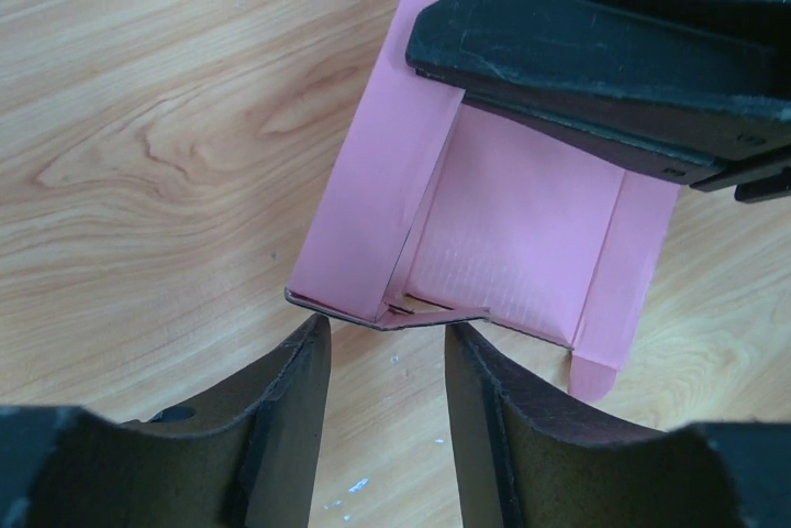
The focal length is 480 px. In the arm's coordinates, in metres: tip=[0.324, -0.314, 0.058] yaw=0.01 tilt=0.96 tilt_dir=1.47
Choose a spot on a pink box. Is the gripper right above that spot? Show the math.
Pink box: pixel (480, 220)
Going straight down, the gripper lands at: (368, 317)
Offset right in the image ≈ 0.046 m
Offset up in the image ≈ 0.042 m
Image right, in the arm's axes = (cos(yaw), sin(yaw)) = (cos(0.01), sin(0.01)) = (1.000, 0.010)
Image up, in the arm's axes = (-sin(yaw), cos(yaw)) = (-0.010, 1.000)
Move = offset right × image right + offset up × image up = 0.046 × (1.000, 0.010) + 0.042 × (-0.010, 1.000) = (0.046, 0.042) m
New position = tip + move = (0.324, -0.314) + (0.046, 0.042) = (0.370, -0.272) m
Distance to move = √(0.046² + 0.042²) = 0.062 m
Lined up (within 0.02 m)? 0.062 ≥ 0.02, so no
